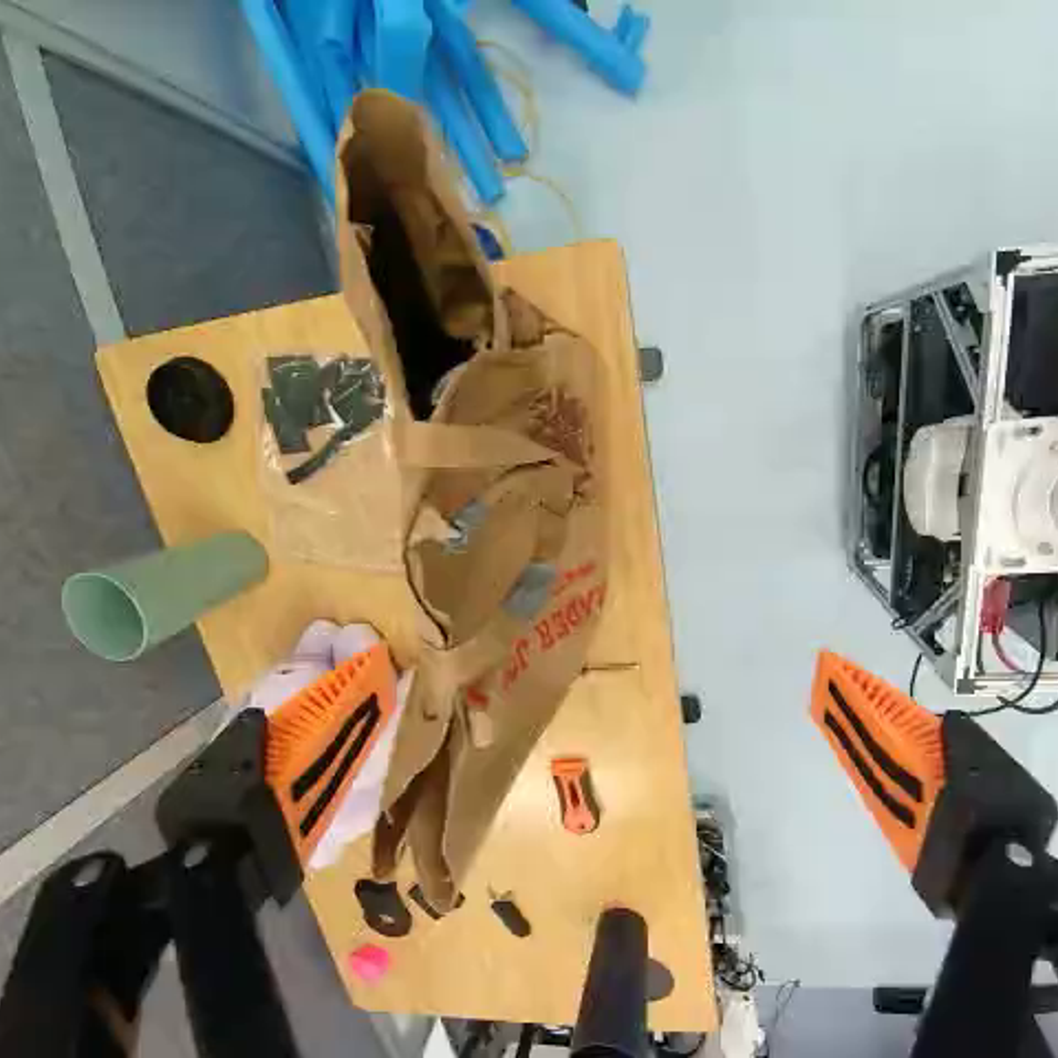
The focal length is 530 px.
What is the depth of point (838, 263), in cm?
103.7
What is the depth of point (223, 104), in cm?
84.2
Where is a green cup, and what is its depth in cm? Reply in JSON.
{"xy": [109, 627], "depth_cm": 50.4}
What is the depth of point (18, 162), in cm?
53.8
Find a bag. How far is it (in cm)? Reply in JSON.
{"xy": [510, 395], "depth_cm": 42.9}
